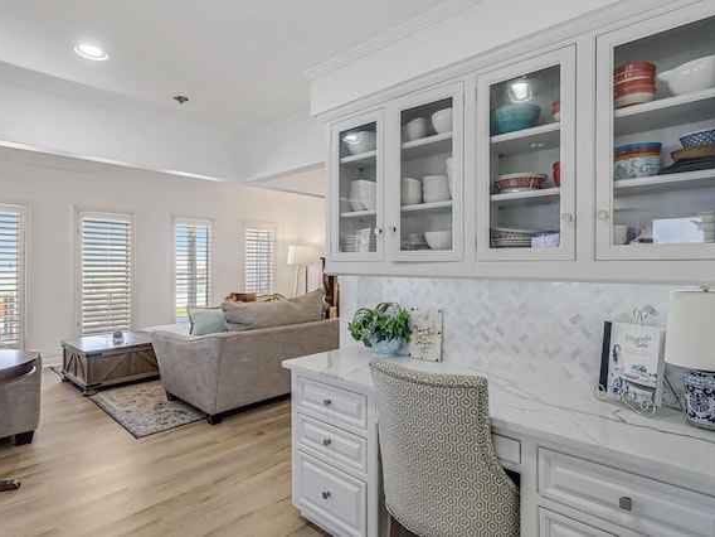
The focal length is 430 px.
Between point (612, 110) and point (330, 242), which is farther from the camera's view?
point (330, 242)

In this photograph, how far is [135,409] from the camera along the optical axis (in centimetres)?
393

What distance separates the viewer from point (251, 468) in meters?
2.84

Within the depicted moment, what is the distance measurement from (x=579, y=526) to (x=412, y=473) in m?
0.53

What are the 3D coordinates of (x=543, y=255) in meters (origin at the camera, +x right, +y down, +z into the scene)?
(0.70, -0.05, 1.62)

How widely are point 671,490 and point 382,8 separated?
2.21 meters

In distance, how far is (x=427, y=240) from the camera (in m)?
2.00

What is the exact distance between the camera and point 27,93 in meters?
3.16

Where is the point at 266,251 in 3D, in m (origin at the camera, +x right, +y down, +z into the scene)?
(-1.64, -0.31, 7.72)

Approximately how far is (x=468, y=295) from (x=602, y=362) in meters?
0.66

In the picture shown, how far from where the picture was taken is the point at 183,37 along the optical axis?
2.43 metres

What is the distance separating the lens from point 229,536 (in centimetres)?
213

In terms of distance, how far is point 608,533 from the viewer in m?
1.25

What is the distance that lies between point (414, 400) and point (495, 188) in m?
0.92

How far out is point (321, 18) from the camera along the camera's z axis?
222cm

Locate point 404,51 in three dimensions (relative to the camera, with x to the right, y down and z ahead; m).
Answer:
(0.24, -1.08, 2.14)

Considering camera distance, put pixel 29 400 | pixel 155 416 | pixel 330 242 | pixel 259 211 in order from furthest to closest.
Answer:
pixel 259 211 → pixel 155 416 → pixel 29 400 → pixel 330 242

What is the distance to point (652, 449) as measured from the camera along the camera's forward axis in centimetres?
120

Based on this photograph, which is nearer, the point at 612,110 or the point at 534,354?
the point at 612,110

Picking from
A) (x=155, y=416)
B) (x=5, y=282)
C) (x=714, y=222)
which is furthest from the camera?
(x=5, y=282)

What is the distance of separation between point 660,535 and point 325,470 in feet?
4.35

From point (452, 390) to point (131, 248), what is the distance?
5.92m

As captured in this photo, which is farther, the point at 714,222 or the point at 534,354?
the point at 534,354
